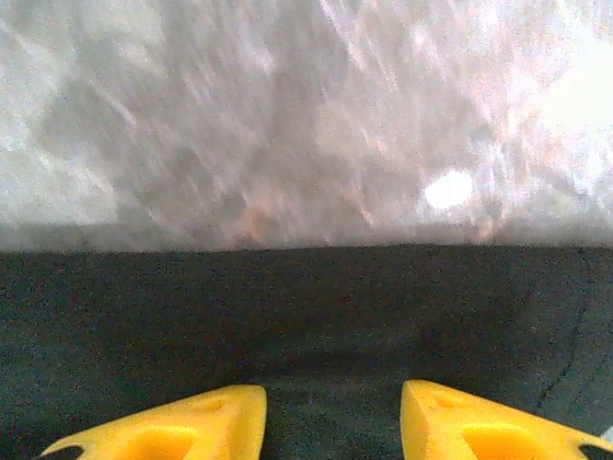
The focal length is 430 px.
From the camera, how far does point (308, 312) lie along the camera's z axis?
0.083m

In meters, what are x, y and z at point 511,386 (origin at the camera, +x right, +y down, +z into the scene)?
(0.045, 0.034, 0.091)

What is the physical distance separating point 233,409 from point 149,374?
1.9cm

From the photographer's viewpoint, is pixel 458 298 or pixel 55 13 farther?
pixel 458 298

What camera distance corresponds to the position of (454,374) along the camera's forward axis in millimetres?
90

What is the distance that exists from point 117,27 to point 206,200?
0.092 ft

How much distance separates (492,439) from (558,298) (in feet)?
0.113

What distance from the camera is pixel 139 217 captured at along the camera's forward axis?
74mm

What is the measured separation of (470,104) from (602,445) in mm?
57

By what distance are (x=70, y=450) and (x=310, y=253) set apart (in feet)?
0.157

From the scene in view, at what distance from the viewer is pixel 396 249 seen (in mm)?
81

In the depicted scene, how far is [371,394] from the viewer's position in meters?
0.091

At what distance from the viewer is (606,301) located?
87 millimetres

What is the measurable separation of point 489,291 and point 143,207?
6.7cm

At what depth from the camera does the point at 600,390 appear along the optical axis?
0.093 meters

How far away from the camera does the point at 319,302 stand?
8.2 cm

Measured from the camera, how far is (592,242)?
8.6cm

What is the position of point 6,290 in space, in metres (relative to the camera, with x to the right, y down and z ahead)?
(-0.051, 0.010, 0.075)

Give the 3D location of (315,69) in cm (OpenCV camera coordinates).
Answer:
(0.1, -2.5, 6.7)
